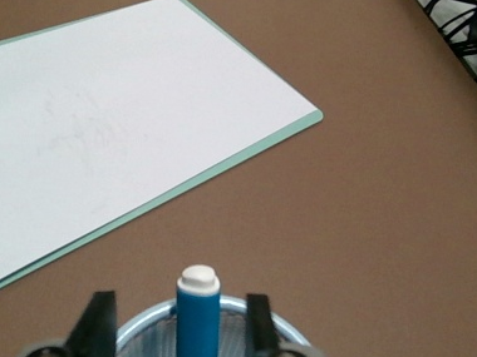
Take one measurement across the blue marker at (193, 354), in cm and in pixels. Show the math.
Physical size ≈ 1.3 cm
Edge pixels: (177, 354), (217, 354)
Apparent size = 217 - 177 = 40 px
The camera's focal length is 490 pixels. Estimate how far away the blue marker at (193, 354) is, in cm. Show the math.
Depth = focal length * physical size / apparent size = 490 * 1.3 / 40 = 15.9 cm
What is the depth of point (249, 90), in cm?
42.3
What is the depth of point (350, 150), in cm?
39.0
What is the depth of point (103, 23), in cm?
46.4
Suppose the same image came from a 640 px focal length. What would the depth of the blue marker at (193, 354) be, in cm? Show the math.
Depth = focal length * physical size / apparent size = 640 * 1.3 / 40 = 20.8 cm
